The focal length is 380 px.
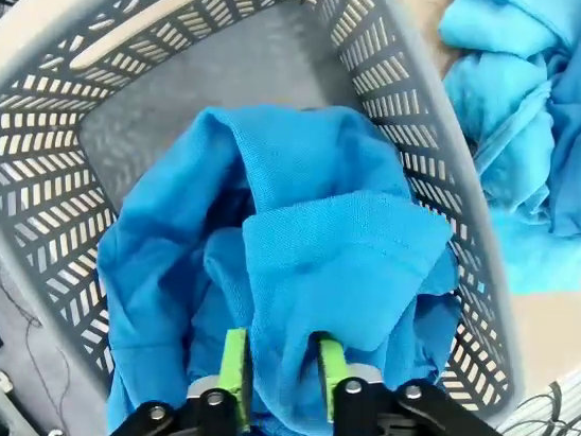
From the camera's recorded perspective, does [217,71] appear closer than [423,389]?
No

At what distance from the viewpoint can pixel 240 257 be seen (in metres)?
0.216

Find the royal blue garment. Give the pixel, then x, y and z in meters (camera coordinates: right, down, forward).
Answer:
[314,244], at (0.009, 0.010, 0.148)

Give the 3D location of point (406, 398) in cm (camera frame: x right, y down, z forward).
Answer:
(3.2, 4.9, 9.4)

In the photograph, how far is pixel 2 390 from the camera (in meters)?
1.307

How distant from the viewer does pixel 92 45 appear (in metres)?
0.175

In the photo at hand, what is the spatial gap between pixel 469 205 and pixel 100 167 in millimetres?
253

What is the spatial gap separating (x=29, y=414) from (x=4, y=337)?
477 mm

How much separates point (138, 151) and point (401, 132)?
18.5 cm

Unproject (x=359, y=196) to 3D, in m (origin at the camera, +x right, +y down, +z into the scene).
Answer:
(0.026, -0.008, 0.143)

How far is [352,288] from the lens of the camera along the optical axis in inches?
5.42

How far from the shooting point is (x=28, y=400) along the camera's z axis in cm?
142.3

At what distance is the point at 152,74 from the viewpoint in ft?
0.829

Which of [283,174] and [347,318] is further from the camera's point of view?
[283,174]

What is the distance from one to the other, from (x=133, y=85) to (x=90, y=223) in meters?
0.104

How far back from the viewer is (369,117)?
0.259m

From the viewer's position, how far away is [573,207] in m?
0.219

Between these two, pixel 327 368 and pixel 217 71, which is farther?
pixel 217 71
